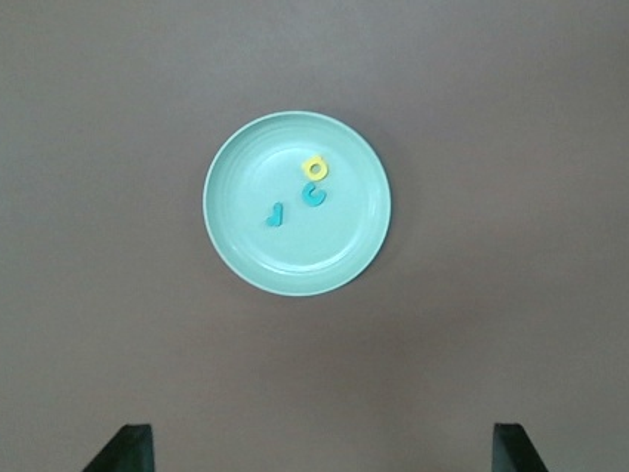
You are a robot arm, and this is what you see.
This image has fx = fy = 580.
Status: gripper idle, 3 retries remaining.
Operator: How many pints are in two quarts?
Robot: Four pints
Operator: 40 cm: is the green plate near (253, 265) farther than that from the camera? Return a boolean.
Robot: True
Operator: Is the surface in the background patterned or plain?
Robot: Plain, with no pattern
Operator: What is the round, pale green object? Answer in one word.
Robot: Plate
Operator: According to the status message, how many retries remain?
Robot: 3 retries
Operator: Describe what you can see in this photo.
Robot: A round, pale green plate sits on a plain grey-brown surface, with a few small letter-shaped pieces on it, one yellow and two blue. Two dark gripper fingers show at the bottom edge of the view.
